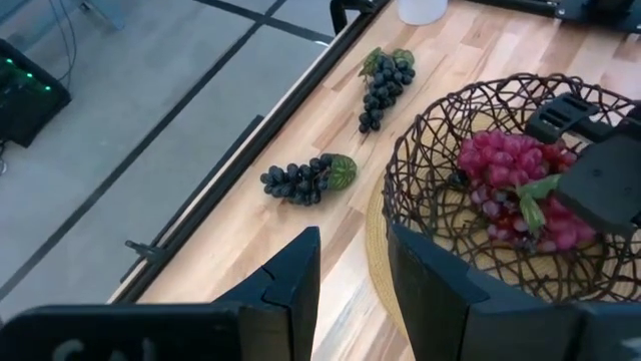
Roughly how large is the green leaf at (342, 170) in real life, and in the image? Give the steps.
Actual size ≈ 5.1 cm
Edges: (339, 190), (346, 156)
Size in the image = √((346 − 339)² + (190 − 156)²) = 35 px
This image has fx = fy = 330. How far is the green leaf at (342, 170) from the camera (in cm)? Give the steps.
Distance = focal length × actual size ÷ size in the image = 330 × 5.1 ÷ 35 = 48.1 cm
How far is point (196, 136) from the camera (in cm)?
184.2
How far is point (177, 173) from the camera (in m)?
1.748
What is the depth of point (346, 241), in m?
0.465
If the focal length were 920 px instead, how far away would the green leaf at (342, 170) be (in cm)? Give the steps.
Distance = focal length × actual size ÷ size in the image = 920 × 5.1 ÷ 35 = 134.1 cm
